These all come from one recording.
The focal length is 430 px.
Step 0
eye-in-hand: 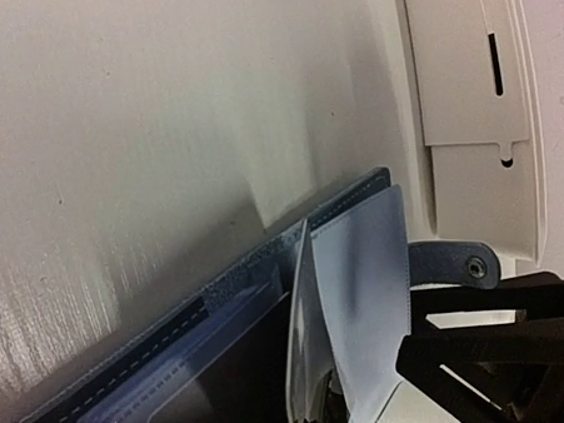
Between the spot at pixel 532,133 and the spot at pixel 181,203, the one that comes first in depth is the spot at pixel 181,203.
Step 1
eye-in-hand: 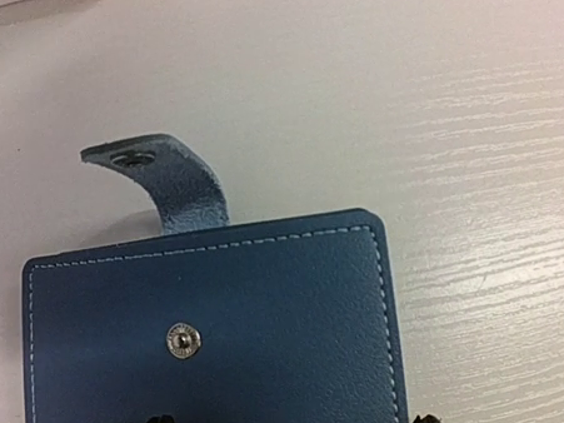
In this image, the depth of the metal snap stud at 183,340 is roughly 0.099 m.
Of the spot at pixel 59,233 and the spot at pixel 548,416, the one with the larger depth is the spot at pixel 59,233.
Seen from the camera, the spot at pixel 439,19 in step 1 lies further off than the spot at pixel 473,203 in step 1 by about 0.024 m.
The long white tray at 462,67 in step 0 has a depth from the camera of 0.206 m.
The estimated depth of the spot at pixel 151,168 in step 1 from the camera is 0.095 m.
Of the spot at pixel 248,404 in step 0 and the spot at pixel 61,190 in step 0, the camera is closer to the spot at pixel 61,190 in step 0.
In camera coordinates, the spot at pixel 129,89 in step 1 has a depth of 0.151 m.
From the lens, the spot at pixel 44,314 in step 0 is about 0.069 m away.
